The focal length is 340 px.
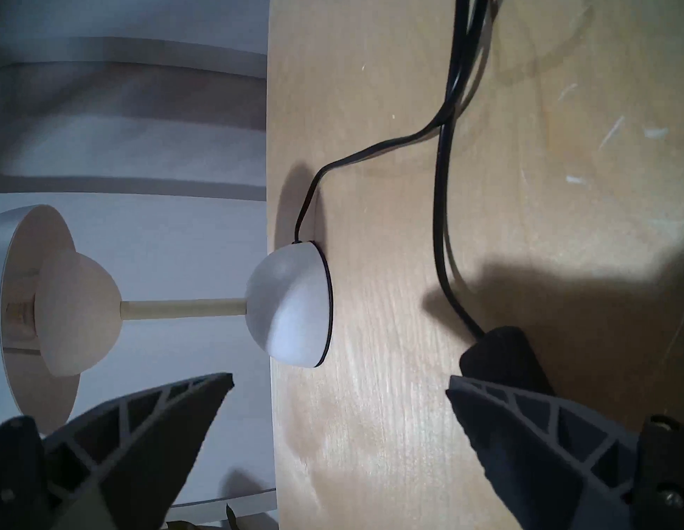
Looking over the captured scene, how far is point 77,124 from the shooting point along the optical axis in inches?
62.82

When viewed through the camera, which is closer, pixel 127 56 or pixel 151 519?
pixel 151 519

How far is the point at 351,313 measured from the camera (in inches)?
9.97

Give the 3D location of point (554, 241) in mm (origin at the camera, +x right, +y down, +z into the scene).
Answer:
(71, -8, 108)

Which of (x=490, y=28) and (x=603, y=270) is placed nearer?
(x=603, y=270)

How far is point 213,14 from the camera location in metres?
1.821

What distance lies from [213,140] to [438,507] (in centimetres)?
201.2

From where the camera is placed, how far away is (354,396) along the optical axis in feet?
0.807

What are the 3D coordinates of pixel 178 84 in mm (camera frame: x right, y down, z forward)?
(-921, -1022, 1841)

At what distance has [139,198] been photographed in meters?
1.503

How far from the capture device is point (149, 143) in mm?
1711

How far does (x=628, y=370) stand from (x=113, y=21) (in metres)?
2.422

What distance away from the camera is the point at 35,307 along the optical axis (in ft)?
0.689

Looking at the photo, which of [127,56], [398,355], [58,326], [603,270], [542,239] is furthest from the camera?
[127,56]

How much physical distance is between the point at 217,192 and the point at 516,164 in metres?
1.739

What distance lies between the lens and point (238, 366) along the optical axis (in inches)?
62.90

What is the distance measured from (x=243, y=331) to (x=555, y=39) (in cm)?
168.0

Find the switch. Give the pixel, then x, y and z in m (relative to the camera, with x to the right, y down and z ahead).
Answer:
(505, 357), at (0.056, 0.032, 0.111)
